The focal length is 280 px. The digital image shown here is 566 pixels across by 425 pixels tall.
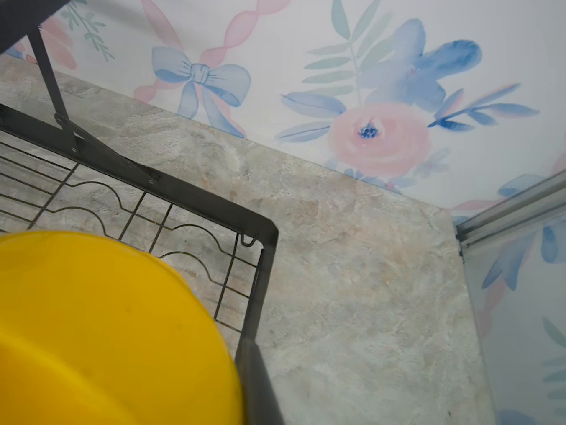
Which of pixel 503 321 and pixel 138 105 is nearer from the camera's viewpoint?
pixel 138 105

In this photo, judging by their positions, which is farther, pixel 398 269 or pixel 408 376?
pixel 398 269

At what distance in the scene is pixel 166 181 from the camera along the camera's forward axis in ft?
0.98

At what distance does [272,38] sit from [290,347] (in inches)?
13.46

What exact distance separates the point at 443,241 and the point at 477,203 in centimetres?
8.3

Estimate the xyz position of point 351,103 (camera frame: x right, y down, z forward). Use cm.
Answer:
(8.7, -13.7, 39.5)

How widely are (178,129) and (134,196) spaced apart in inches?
5.42

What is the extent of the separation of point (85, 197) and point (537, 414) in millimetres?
614

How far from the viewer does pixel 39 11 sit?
0.12 m

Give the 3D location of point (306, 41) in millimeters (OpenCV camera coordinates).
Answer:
(24, -189, 334)

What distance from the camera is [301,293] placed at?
0.37m

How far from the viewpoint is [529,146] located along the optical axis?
1.401 feet

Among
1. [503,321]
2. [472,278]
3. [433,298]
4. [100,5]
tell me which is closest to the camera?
[100,5]

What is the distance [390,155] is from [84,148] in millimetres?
421

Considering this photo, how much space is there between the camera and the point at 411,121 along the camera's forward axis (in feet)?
1.35

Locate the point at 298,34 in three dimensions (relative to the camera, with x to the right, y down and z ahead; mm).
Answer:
(15, -195, 329)

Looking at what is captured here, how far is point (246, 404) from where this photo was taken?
0.237 ft

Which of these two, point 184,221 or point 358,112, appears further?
point 358,112

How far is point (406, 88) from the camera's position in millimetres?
375

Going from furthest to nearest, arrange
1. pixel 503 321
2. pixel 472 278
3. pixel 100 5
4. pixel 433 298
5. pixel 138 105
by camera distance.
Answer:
pixel 472 278, pixel 503 321, pixel 433 298, pixel 138 105, pixel 100 5

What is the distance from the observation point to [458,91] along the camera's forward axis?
1.228 feet

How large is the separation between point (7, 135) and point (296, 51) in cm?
38.0

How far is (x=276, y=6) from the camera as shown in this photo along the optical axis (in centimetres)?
30.6
